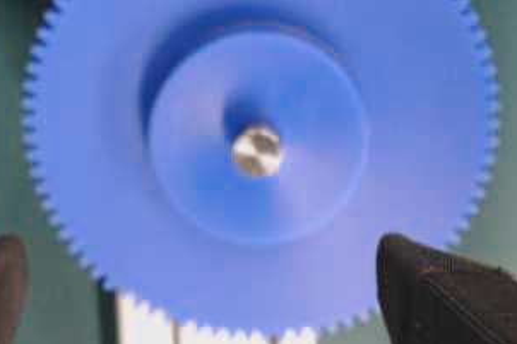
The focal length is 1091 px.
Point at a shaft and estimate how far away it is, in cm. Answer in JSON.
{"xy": [256, 149], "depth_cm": 26.7}
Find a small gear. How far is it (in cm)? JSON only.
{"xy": [389, 149], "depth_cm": 28.5}
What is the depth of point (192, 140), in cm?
27.7
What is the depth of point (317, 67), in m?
0.27
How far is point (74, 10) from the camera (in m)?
0.28
